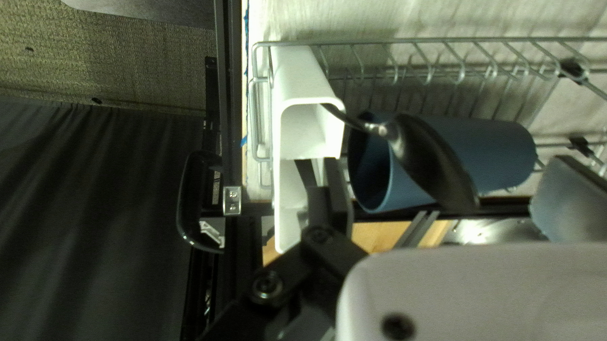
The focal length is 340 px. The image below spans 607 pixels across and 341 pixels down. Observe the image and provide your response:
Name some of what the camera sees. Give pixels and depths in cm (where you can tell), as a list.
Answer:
- dark metal spoon (430,158)
- white holder (307,75): 23.5 cm

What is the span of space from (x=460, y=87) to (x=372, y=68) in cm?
9.8

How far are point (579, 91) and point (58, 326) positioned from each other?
33.09 inches

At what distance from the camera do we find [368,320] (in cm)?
7.0

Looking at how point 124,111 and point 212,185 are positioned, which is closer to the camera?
point 212,185

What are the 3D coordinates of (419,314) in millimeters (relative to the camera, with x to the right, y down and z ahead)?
(24, 29, 69)

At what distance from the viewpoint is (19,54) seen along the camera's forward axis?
106.6cm

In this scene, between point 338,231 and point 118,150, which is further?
point 118,150

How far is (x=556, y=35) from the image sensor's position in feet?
1.023

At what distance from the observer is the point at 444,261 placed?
80 mm

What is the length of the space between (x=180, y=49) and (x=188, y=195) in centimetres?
87.8

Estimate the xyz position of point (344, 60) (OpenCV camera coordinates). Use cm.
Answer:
(3.8, -9.6, 29.8)

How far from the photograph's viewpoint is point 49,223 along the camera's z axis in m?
0.768

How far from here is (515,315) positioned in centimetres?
6.8

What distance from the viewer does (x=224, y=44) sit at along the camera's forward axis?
0.910 ft

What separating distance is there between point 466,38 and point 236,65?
0.201 m

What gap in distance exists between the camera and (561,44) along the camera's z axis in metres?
0.319

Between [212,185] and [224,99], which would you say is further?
[212,185]
